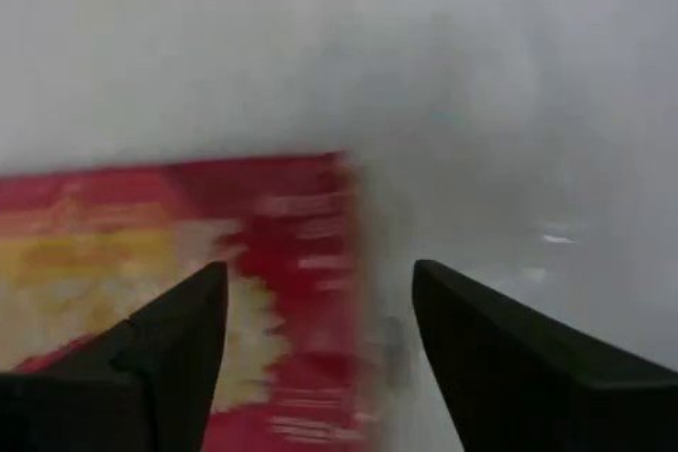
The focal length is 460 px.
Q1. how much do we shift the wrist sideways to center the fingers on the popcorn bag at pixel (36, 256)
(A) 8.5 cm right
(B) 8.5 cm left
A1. (B)

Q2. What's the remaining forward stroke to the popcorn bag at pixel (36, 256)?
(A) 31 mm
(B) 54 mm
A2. (A)

